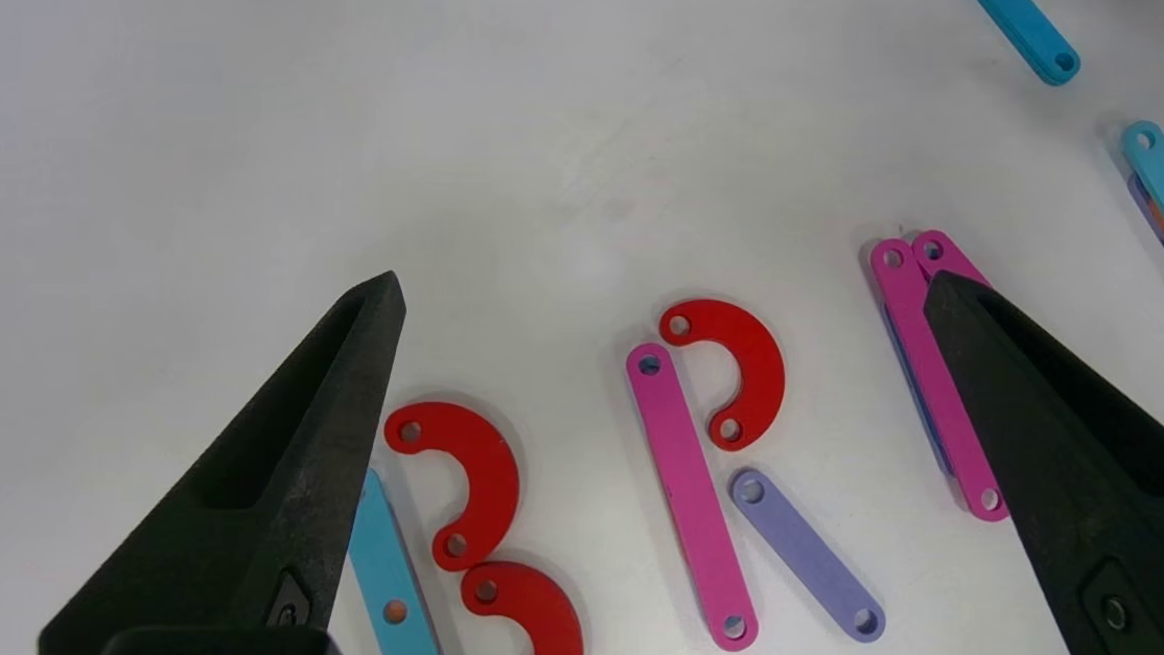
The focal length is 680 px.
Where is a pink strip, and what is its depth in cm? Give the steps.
Position in the image: (658, 395)
Endpoints: (642, 344), (740, 649)
Size in pixels = sqrt((740 - 642)**2 + (649 - 344)**2) = 320 px
Actual size ~ 13.1 cm
Distance from the camera = focal length * actual size / size in pixels = 680 * 13.1 / 320 = 27.8 cm
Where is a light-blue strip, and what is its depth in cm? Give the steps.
Position in the image: (408, 642)
Endpoints: (363, 593), (413, 575)
Size in pixels = sqrt((413 - 363)**2 + (593 - 575)**2) = 53 px
Actual size ~ 2.0 cm
Distance from the camera = focal length * actual size / size in pixels = 680 * 2.0 / 53 = 25.7 cm
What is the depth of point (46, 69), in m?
0.313
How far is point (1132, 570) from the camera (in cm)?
7.4
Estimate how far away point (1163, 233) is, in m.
0.323
